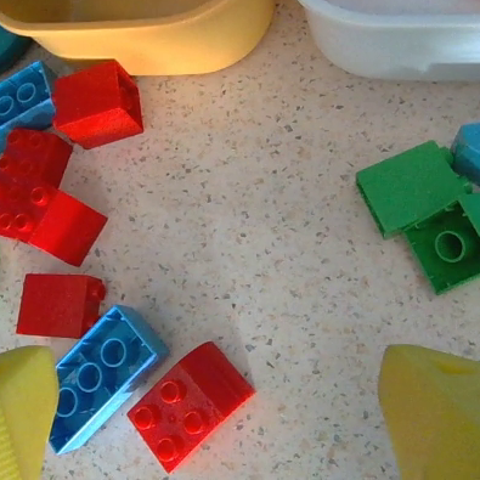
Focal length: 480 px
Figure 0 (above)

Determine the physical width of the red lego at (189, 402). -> ~3.1 centimetres.
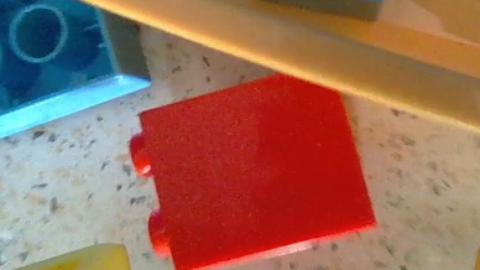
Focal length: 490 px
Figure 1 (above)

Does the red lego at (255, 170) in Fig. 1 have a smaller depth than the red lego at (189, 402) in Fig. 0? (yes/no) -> Yes.
